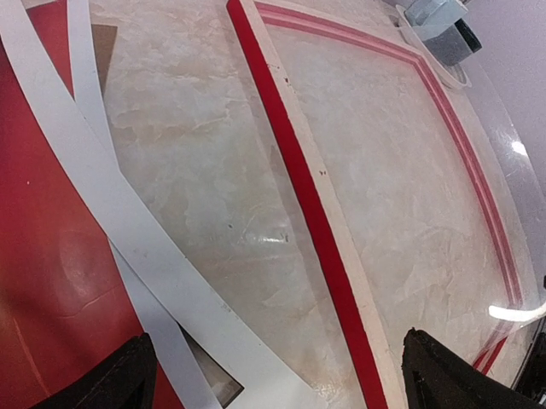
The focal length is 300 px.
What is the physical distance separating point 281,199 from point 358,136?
0.112 meters

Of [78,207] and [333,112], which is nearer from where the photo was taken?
[78,207]

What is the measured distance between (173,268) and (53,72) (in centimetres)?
14.3

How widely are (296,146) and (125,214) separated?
0.111 metres

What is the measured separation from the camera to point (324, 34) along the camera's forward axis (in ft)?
0.973

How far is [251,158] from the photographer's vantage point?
0.632 feet

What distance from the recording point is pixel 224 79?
206 millimetres

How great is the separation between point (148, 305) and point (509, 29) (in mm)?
791

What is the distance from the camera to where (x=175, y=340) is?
0.129 m

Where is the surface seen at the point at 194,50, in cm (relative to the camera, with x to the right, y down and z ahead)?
(-5.9, -11.7, 20.3)

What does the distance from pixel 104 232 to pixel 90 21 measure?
0.533ft

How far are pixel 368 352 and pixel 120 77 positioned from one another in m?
0.234

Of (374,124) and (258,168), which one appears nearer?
(258,168)

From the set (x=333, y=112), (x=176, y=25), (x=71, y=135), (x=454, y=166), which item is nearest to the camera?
(x=71, y=135)

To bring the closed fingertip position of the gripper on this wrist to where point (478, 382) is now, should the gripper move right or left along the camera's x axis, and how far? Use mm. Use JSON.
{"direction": "right", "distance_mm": 50}

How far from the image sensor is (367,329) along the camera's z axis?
0.166 metres

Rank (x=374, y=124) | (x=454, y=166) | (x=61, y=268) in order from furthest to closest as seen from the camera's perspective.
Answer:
(x=454, y=166) > (x=374, y=124) > (x=61, y=268)

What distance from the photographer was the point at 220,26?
0.739 feet

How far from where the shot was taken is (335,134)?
0.242 meters

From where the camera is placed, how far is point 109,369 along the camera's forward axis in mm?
68

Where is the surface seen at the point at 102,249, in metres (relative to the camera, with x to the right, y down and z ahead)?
(-0.081, 0.021, 0.127)

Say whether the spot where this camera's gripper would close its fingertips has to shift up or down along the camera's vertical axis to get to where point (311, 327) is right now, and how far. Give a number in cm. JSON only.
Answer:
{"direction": "down", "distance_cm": 2.4}

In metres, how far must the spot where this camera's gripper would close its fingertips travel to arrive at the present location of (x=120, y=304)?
0.078

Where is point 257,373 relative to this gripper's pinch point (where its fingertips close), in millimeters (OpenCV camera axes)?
(-10, 38, 47)

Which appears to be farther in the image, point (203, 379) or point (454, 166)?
point (454, 166)

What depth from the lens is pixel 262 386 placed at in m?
0.139

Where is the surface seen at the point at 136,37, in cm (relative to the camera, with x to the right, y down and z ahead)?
(-10.0, -12.3, 18.1)
